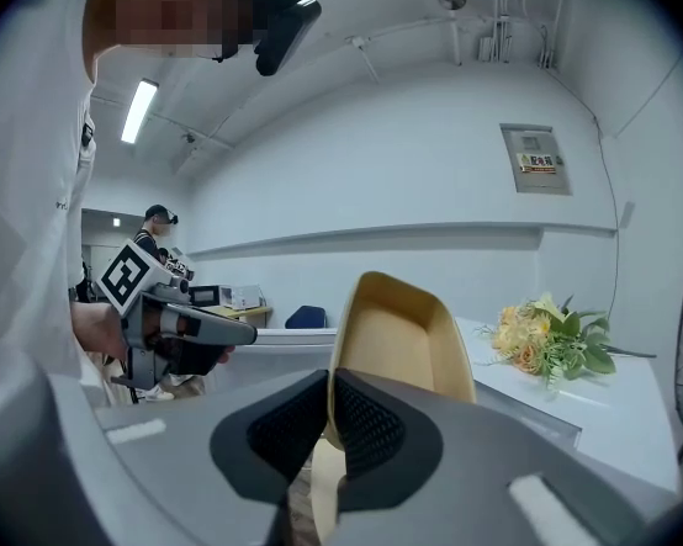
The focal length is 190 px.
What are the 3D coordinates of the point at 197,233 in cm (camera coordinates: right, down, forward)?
(-266.3, -75.8, 291.2)

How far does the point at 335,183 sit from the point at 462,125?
1.08 metres

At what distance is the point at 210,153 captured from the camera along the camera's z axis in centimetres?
248.1

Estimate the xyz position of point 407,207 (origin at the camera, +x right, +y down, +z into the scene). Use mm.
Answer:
(456, -453, 1221)

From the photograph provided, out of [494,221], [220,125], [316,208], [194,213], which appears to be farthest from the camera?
[194,213]

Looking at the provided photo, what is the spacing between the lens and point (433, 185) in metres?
1.13

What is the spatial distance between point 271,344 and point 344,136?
1.78 metres

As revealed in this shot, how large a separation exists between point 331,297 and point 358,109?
5.781 ft

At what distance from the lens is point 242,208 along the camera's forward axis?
84.81 inches

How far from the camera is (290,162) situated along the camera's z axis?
1.76 meters

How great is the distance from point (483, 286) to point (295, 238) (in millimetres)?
1621

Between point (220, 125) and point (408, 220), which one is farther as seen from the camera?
point (220, 125)

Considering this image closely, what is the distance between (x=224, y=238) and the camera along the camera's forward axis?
2.35m

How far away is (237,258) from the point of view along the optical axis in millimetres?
2368

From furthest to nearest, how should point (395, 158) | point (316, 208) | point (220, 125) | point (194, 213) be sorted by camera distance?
point (194, 213) > point (220, 125) > point (316, 208) > point (395, 158)

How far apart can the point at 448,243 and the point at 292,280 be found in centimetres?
144.5

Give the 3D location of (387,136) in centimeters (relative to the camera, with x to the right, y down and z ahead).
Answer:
(37.0, -108.5, 127.7)

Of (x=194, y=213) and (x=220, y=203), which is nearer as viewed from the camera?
(x=220, y=203)

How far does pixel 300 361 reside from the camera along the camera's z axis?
33.1 centimetres

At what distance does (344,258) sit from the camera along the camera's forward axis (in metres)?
1.59

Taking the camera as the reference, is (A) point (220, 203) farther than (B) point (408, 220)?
Yes

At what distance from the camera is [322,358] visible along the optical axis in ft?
1.11

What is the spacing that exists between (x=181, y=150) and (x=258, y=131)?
166.4cm
